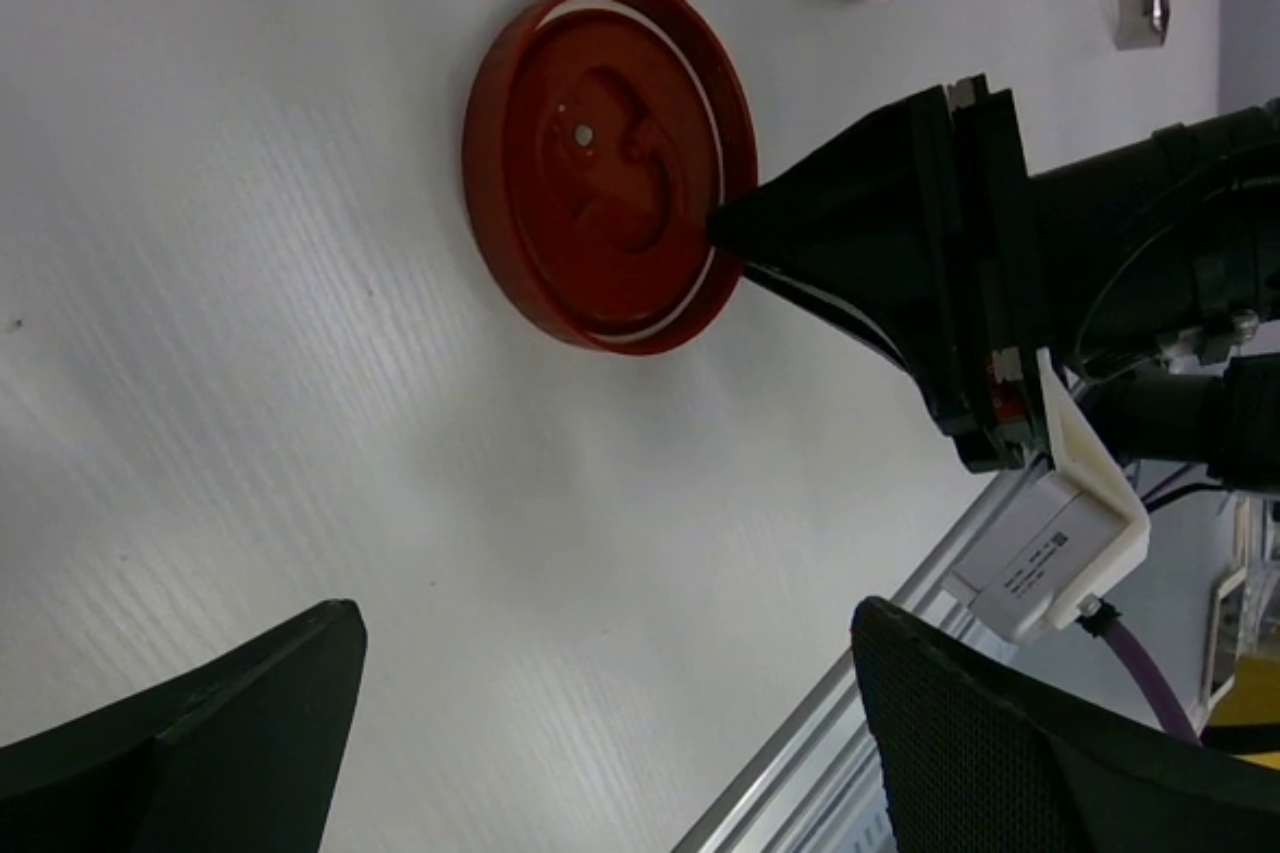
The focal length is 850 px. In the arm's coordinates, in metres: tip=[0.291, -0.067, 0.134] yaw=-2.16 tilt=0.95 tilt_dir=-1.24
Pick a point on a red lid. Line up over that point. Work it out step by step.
Red lid: at (610, 129)
Spot straight below the gripper: (329, 527)
Error right in the picture ≈ 0.101 m
Error up in the picture ≈ 0.123 m
Picture right, in the arm's axes = (cos(yaw), sin(yaw)) = (cos(-2.16), sin(-2.16)) = (-0.556, -0.831)
Picture up, in the arm's axes = (-sin(yaw), cos(yaw)) = (0.831, -0.556)
Move = error right × picture right + error up × picture up = 0.101 × (-0.556, -0.831) + 0.123 × (0.831, -0.556) = (0.046, -0.152) m
Target = tip + move = (0.291, -0.067) + (0.046, -0.152) = (0.337, -0.219) m
Distance to move = √(0.046² + (-0.152)²) = 0.159 m
Already lined up (within 0.02 m)? 0.159 ≥ 0.02, so no
